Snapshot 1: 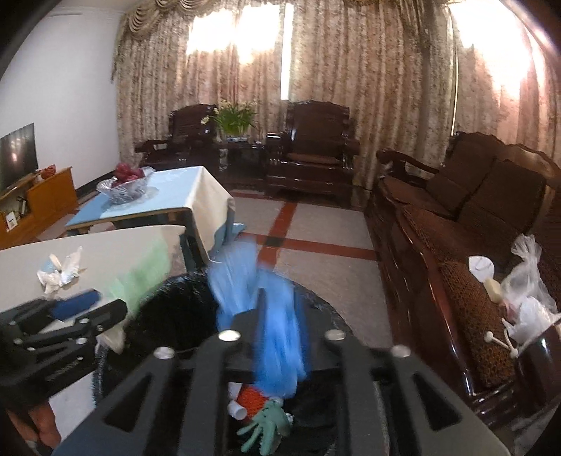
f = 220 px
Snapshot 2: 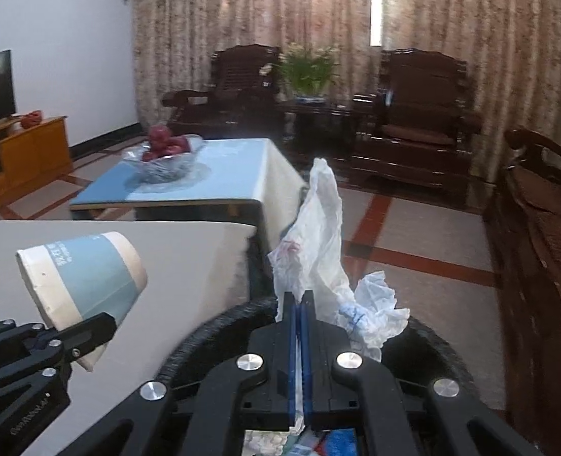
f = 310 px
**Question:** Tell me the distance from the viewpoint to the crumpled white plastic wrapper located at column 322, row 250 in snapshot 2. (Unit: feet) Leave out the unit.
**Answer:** 0.4

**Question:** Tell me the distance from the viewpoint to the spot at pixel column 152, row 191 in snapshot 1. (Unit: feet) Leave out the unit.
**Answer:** 2.5

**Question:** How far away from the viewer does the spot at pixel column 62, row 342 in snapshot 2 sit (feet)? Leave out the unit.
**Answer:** 0.4

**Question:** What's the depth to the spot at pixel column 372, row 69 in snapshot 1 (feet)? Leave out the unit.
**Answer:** 5.8

